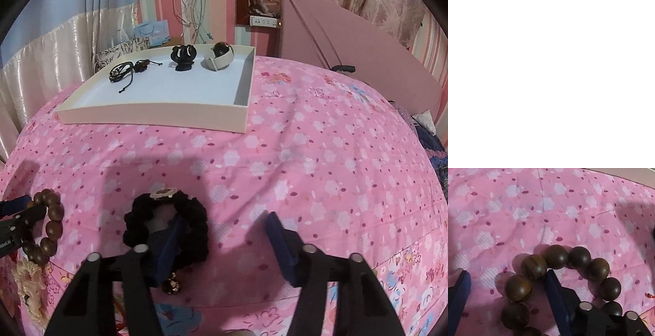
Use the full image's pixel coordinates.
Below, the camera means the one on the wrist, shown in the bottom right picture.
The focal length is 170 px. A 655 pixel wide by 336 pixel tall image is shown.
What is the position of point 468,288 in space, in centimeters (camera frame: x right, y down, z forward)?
(-5.5, 2.7, 10.3)

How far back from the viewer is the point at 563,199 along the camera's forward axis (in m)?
0.167

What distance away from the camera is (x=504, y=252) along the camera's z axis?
0.128m

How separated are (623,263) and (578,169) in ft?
0.417

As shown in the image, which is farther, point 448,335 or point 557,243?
point 557,243

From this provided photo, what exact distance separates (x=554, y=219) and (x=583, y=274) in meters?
0.056

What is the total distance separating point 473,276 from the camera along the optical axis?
113 mm

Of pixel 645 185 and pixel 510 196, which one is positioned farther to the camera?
pixel 645 185

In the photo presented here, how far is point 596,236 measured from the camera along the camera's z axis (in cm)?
15.8

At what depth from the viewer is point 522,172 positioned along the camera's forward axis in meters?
0.170

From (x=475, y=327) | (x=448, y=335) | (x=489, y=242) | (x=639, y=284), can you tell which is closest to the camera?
(x=448, y=335)

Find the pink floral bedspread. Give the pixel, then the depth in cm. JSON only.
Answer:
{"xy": [480, 212], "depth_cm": 13.6}

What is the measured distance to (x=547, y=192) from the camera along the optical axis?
16.6 centimetres

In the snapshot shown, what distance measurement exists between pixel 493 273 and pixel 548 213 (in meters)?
0.075

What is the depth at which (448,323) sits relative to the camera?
0.207 feet

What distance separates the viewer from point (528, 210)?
15.1 cm

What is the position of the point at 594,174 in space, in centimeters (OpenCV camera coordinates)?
(6.2, -9.8, 20.1)

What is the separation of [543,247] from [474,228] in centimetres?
6.0
